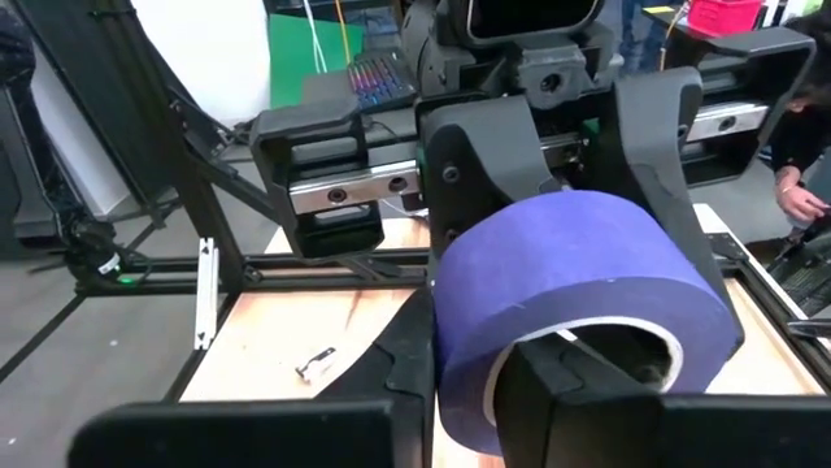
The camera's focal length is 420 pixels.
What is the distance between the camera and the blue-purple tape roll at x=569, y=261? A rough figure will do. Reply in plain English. Somewhere near 7 cm.
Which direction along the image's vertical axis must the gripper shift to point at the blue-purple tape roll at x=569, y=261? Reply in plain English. Go up.
